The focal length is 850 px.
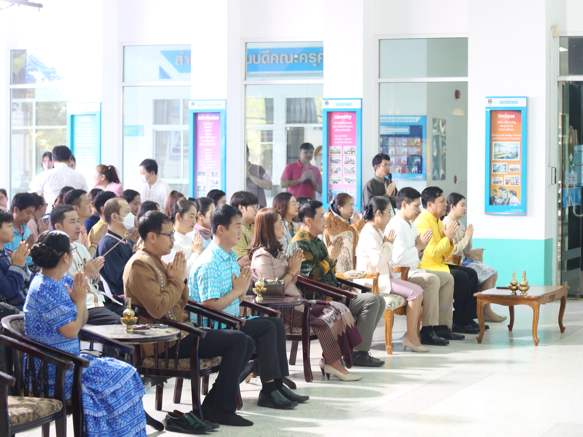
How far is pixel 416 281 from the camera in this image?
24.7ft

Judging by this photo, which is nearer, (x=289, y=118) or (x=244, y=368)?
(x=244, y=368)

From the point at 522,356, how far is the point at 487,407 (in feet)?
5.91

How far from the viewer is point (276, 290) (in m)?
5.90

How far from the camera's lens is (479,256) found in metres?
8.89

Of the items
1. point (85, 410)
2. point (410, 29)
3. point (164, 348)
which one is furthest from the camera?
point (410, 29)

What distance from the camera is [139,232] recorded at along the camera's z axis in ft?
16.9

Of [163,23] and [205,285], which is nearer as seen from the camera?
[205,285]

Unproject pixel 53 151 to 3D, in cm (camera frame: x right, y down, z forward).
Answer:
(-273, -77, 984)

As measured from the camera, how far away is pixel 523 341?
7.60m

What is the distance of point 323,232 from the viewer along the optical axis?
7752 millimetres

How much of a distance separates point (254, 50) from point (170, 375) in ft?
24.4

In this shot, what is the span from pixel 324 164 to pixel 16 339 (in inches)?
285

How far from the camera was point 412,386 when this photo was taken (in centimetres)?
587

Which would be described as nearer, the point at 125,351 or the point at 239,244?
the point at 125,351

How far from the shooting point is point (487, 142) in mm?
10311

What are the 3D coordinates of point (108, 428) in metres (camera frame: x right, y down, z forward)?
(-0.87, 1.00, 4.10)

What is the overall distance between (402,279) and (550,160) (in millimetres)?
3813

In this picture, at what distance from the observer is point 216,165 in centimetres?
1134

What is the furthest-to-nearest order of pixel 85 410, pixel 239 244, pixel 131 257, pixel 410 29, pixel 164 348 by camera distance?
pixel 410 29 > pixel 239 244 > pixel 131 257 > pixel 164 348 > pixel 85 410

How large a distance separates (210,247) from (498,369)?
99.4 inches

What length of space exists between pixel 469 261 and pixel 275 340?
4.02 m

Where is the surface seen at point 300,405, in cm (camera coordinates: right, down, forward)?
(6, 119, 539)
